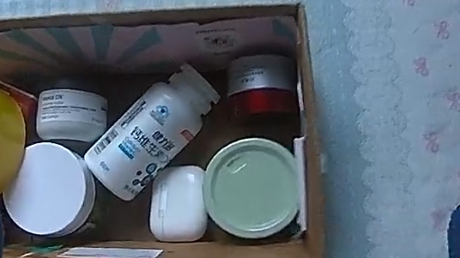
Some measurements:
To carry the white-lidded jar @ column 47, row 188 over to the red jar @ column 262, row 87, should the arm head toward the left side of the frame?
no
Approaching the white-lidded jar @ column 47, row 188 to sweep it apart from the green-lidded jar @ column 253, row 185: come at it from the right or left, in camera terms?
right
Suppose the small white jar @ column 70, row 111 gets packed so it sits right over the red jar @ column 262, row 87. In the photo, does the small white jar @ column 70, row 111 move left or right?
right
If a robot used the small white jar @ column 70, row 111's position as its estimate of where the green-lidded jar @ column 253, row 185 is, which way would that estimate be off in the image, right or left?
left
